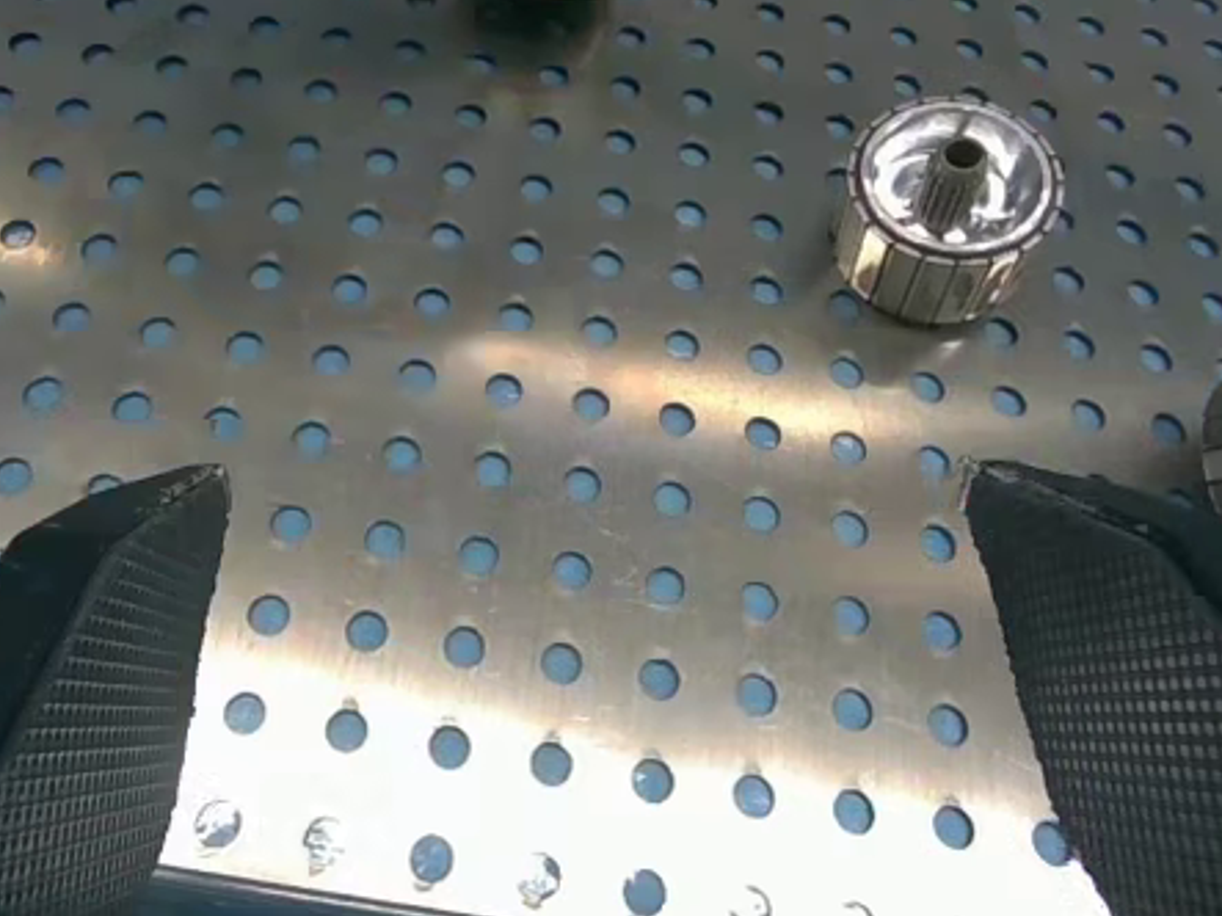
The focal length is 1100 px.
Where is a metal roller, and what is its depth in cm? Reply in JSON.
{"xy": [955, 183], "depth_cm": 20.4}
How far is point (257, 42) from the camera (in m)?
0.242
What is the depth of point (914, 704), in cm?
18.1
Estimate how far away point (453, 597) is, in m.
0.182
